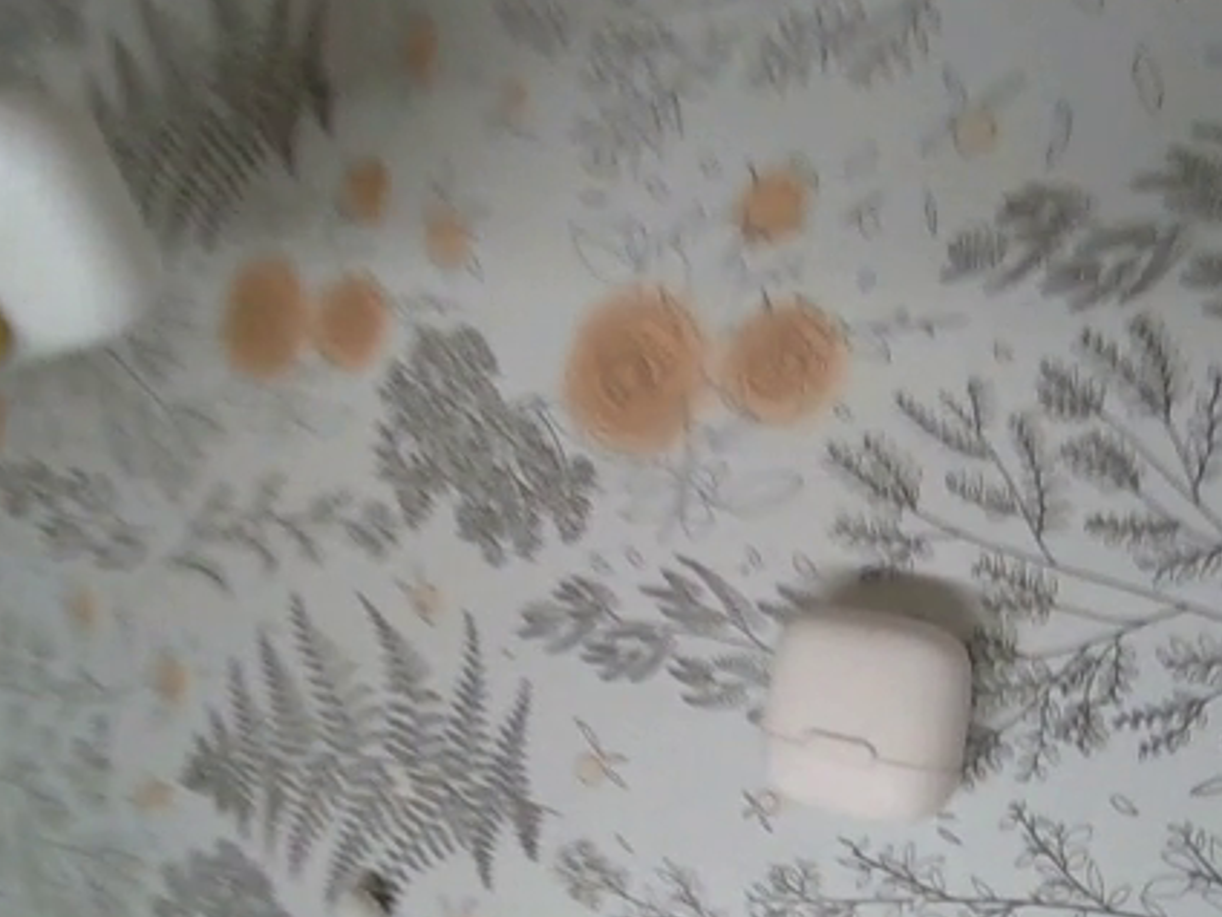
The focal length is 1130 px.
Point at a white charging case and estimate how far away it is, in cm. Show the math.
Location: (868, 684)
Opposite edges: (849, 815), (883, 613)
Apparent size = sqrt((883 - 849)^2 + (815 - 613)^2) = 205 px
Actual size ≈ 4.4 cm
Depth = focal length * actual size / apparent size = 1130 * 4.4 / 205 = 24.3 cm
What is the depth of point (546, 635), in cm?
30.9
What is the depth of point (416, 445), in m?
0.332
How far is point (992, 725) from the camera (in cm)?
24.5
